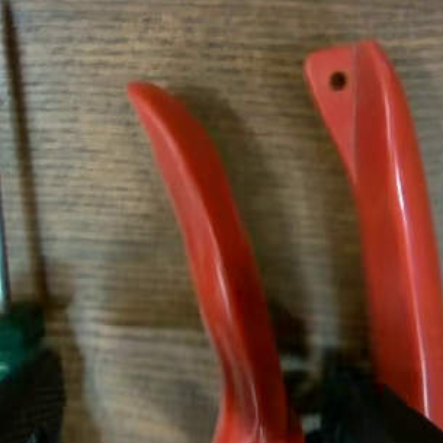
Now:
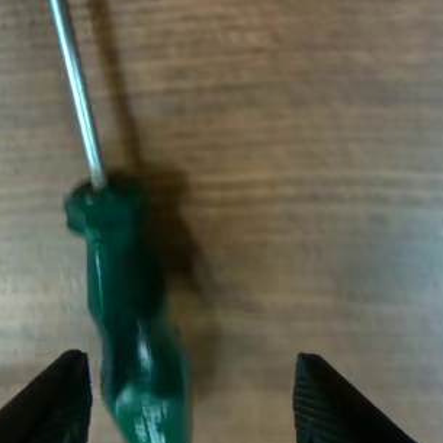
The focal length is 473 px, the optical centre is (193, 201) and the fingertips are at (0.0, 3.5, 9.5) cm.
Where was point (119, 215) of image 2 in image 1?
[14, 340]
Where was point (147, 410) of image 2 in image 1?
out of view
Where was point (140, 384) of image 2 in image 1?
out of view
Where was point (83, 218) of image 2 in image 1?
out of view
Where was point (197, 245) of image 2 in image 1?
[87, 370]
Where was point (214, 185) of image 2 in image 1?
[105, 321]
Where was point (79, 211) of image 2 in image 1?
out of view
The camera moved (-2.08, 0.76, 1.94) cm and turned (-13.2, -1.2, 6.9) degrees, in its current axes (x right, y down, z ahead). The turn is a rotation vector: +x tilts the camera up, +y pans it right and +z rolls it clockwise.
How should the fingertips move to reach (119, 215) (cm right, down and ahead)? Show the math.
Same point in image 1: (14, 340)
Lens distortion: small
Corrected for the turn = (14, 340) rotated by (13.2, 1.2, -6.9) degrees = (43, 246)
Parallax in x = 43 - 119 = -76 px
Pixels from centre = 43 - 193 = -150 px
Depth = (focal length * move right - pixels from centre * move ahead) / parallax = (473 * (-2.08) - (-150) * 1.94) / (-76) = (-983.84 - (-291)) / (-76) = -692.84 / (-76) = 9.1 cm
Right of the camera = (x - centre x) * depth / focal length = (119 - 193) * 9.1 / 473 = -1.4 cm
Down from the camera = (y - centre y) * depth / focal length = (215 - 201) * 9.1 / 473 = 0.3 cm
From the fingertips = (right, down, depth) - fingertips = (-1.4, 0.3, 9.1) - (0.0, 3.5, 9.5) = (-1.4, -3.2, -0.4) cm
If I closed now, would that point be between the fingertips? no
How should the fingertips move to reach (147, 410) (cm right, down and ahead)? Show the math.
Same point in image 1: out of view, so can't triangulate
Estimated depth ≈ 9.9 cm
Right of the camera = (x - centre x) * depth / focal length = (147 - 193) * 9.9 / 473 = -1.0 cm
Down from the camera = (y - centre y) * depth / focal length = (410 - 201) * 9.9 / 473 = 4.4 cm
From the fingertips = (right, down, depth) - fingertips = (-1.0, 4.4, 9.9) - (0.0, 3.5, 9.5) = (-1.0, 0.9, 0.4) cm
If I closed now, would that point be between the fingertips? yes
